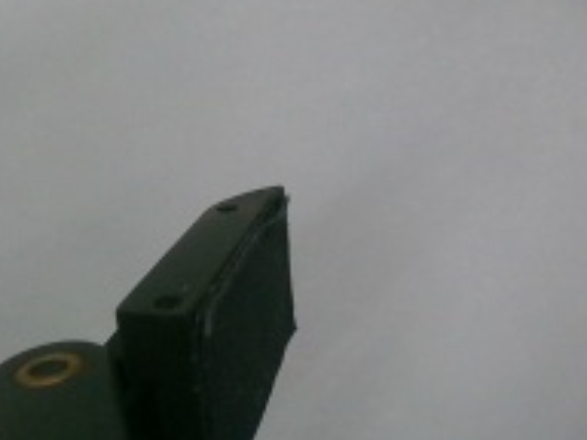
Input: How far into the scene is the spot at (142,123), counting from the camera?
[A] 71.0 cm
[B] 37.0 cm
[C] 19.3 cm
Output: C
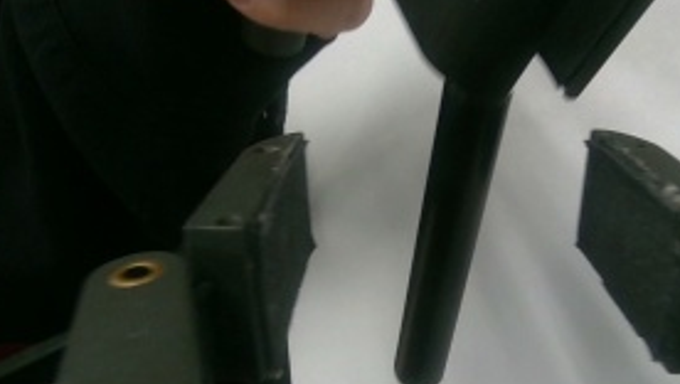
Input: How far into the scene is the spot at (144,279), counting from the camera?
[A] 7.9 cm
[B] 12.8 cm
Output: A
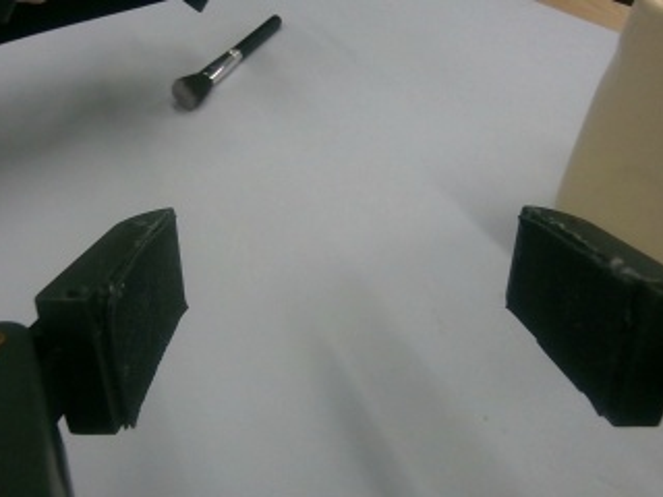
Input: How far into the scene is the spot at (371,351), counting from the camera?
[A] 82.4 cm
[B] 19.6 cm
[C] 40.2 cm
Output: B
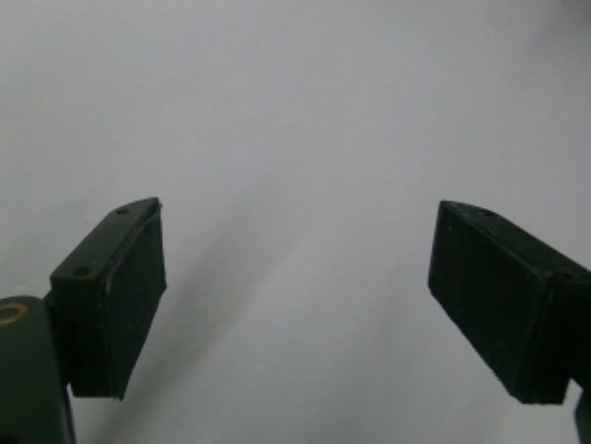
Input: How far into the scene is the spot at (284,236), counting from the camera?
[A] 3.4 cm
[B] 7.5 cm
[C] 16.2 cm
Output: C
